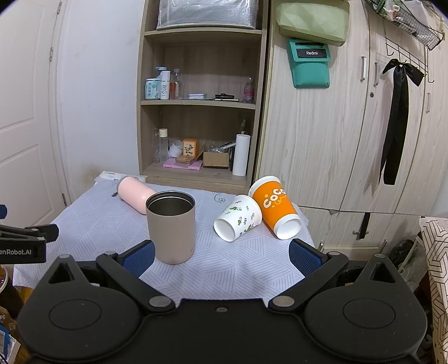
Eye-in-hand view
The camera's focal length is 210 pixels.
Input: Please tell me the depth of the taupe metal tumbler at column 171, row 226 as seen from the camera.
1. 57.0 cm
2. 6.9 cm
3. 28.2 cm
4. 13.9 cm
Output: 3
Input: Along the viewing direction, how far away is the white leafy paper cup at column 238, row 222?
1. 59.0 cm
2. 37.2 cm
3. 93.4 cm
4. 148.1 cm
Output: 2
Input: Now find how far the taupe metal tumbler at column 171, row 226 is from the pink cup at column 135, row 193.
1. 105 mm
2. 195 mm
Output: 2
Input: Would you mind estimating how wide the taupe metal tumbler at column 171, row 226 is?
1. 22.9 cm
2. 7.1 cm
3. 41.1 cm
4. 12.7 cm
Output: 2
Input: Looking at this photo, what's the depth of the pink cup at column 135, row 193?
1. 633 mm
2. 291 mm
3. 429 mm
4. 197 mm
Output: 3
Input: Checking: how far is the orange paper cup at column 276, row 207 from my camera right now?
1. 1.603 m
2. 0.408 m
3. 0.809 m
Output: 2
